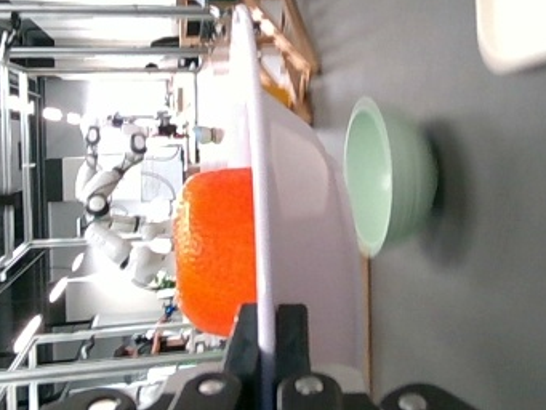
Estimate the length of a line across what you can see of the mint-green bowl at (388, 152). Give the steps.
True span ≈ 11.3 cm
Opposite edges: (391, 108), (391, 242)
Apparent span = 242 - 108 = 134 px
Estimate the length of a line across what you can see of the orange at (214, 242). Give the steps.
True span ≈ 5.7 cm
Opposite edges: (212, 170), (217, 334)
Apparent span = √((217 - 212)² + (334 - 170)²) = 164 px
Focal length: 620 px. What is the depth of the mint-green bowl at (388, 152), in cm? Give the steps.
Depth = focal length · true span / apparent span = 620 · 11.3 / 134 = 52.3 cm
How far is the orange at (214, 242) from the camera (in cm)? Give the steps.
Depth = focal length · true span / apparent span = 620 · 5.7 / 164 = 21.5 cm
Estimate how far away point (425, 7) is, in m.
0.555
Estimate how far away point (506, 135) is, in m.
0.427
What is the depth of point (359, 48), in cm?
74.3
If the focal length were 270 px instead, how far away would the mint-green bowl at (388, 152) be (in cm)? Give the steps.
Depth = focal length · true span / apparent span = 270 · 11.3 / 134 = 22.8 cm
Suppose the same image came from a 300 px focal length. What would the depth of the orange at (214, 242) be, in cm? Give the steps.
Depth = focal length · true span / apparent span = 300 · 5.7 / 164 = 10.4 cm
